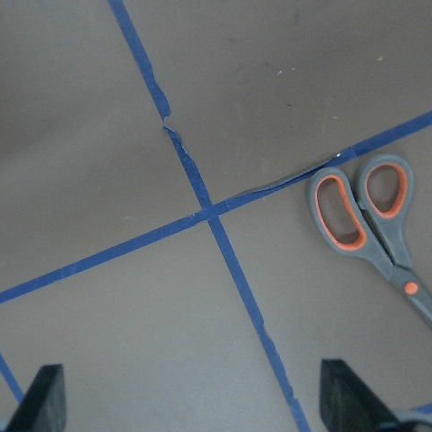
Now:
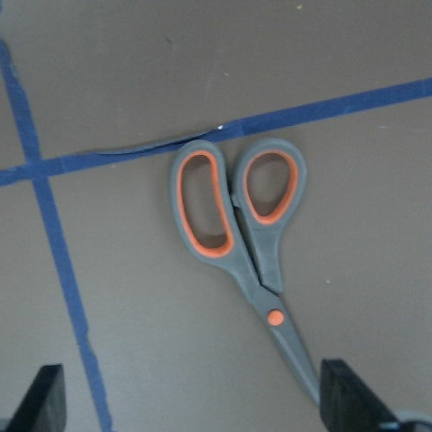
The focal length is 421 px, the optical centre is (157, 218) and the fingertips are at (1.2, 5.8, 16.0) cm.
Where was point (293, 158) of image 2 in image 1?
[400, 166]
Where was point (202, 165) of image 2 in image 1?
[330, 184]
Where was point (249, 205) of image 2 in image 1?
[373, 206]
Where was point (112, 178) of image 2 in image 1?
[265, 207]
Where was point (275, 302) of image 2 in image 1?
[408, 275]
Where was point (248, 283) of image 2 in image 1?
[383, 265]
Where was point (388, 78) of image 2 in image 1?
out of view
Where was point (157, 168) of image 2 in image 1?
[296, 194]
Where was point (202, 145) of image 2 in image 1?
[329, 171]
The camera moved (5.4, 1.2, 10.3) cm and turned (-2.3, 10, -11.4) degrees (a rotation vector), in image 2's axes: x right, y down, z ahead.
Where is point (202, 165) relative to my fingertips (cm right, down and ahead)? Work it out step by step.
Match in image 1: (330, 184)
Lens distortion: small
Without the rotation = (330, 184) rotated by (2.3, -10, 11.4) degrees = (255, 195)
Shift in x = 255 - 202 = 53 px
Pixels from centre = 255 - 157 = 98 px
Depth = (focal length * move right - pixels from centre * move ahead) / shift = (421 * 5.4 - 98 * 10.3) / 53 = (2273.4 - 1009.4) / 53 = 1264 / 53 = 23.8 cm
Right of the camera = (x - centre x) * depth / focal length = (202 - 157) * 23.8 / 421 = 2.5 cm
Down from the camera = (y - centre y) * depth / focal length = (165 - 218) * 23.8 / 421 = -3.0 cm
Offset = (right, down, depth) - fingertips = (2.5, -3.0, 23.8) - (1.2, 5.8, 16.0) = (1.3, -8.8, 7.8) cm
Between the fingers? no
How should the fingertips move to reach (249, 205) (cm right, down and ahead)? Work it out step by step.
Match in image 1: (373, 206)
Lens distortion: small
Without the rotation = (373, 206) rotated by (2.3, -10, 11.4) degrees = (287, 224)
Shift in x = 287 - 249 = 38 px
Pixels from centre = 287 - 157 = 130 px
Depth = (focal length * move right - pixels from centre * move ahead) / shift = (421 * 5.4 - 130 * 10.3) / 38 = (2273.4 - 1339) / 38 = 934.4 / 38 = 24.6 cm
Right of the camera = (x - centre x) * depth / focal length = (249 - 157) * 24.6 / 421 = 5.4 cm
Down from the camera = (y - centre y) * depth / focal length = (205 - 218) * 24.6 / 421 = -0.8 cm
Offset = (right, down, depth) - fingertips = (5.4, -0.8, 24.6) - (1.2, 5.8, 16.0) = (4.2, -6.6, 8.6) cm
Between the fingers? no
